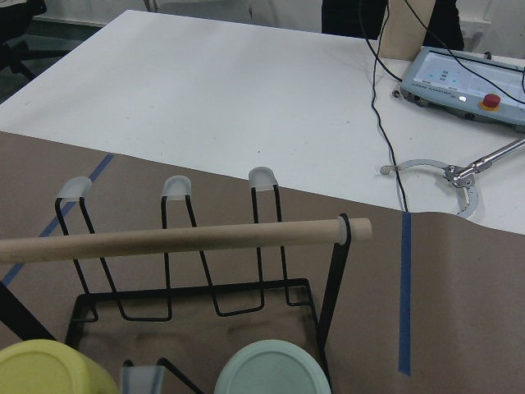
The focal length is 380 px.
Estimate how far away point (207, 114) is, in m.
0.783
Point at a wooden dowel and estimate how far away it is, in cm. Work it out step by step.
Position in the image: (180, 237)
Opposite edges: (171, 229), (173, 251)
Size in the image = sqrt((173 - 171)^2 + (251 - 229)^2) = 22 px
True size: about 1.3 cm
Distance from the camera = focal length * true size / size in the image = 380 * 1.3 / 22 = 22.5 cm
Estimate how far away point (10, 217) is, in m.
0.456
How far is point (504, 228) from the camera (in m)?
0.583
